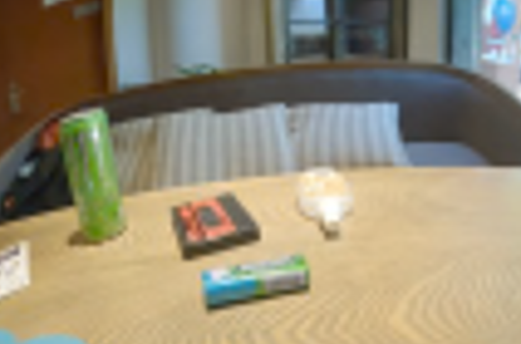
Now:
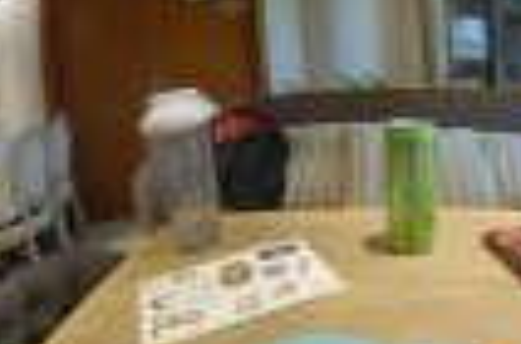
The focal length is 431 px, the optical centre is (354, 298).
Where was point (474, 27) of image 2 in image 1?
[313, 3]
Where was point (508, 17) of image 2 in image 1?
out of view
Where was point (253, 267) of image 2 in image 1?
out of view
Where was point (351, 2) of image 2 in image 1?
out of view
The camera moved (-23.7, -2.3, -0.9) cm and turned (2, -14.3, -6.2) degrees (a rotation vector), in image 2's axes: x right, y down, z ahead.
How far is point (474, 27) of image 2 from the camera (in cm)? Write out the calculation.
Same point in image 1: (313, 3)
Lens distortion: too large to triangulate
Estimated depth ≈ 206.4 cm
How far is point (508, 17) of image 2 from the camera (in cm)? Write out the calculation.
Same point in image 1: out of view, so can't triangulate
Estimated depth ≈ 211.2 cm
